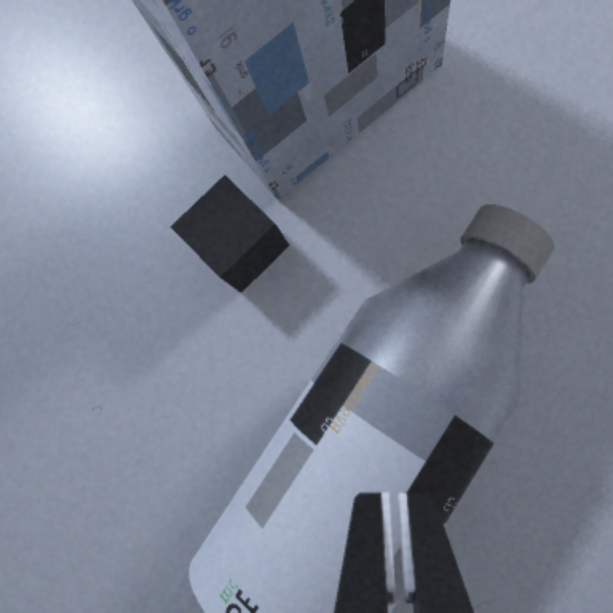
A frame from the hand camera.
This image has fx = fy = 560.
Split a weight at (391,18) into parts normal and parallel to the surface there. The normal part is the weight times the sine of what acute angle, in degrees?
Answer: 0
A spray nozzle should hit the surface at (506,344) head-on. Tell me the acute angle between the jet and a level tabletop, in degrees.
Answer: 41
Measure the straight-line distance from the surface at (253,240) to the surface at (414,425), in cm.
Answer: 9
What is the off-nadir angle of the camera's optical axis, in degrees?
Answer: 14
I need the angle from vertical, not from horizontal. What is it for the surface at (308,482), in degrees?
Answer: 68
